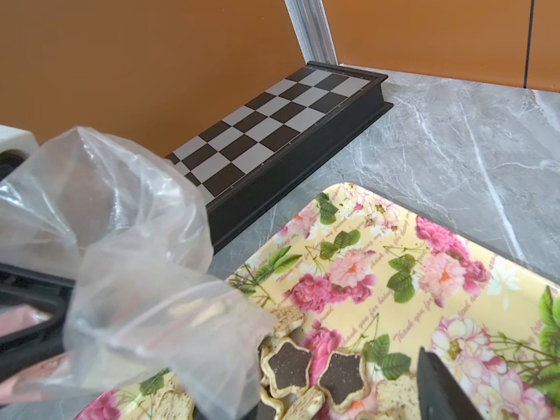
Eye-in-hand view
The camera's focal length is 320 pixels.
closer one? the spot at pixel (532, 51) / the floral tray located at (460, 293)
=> The nearer one is the floral tray located at (460, 293).
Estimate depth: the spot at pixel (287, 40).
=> Estimated at 53.8 centimetres.
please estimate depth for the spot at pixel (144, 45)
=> It's roughly 43.9 centimetres from the lens.
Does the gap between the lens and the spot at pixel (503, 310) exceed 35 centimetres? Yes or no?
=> no
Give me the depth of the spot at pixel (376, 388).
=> 18.1 centimetres.
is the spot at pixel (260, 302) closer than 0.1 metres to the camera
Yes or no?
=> no
